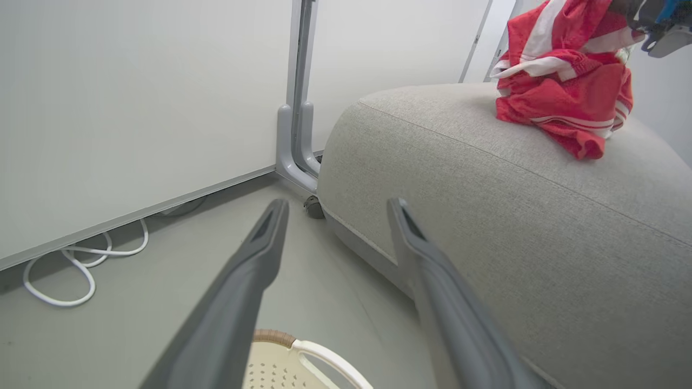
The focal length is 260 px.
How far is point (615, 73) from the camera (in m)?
0.295
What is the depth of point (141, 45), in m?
0.381
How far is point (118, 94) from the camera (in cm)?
38.6
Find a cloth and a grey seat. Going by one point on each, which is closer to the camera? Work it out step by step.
Cloth: pixel (560, 71), depth ≈ 31.5 cm
Grey seat: pixel (560, 230), depth ≈ 27.1 cm
Compare the depths: 27.1 < 31.5
Answer: grey seat
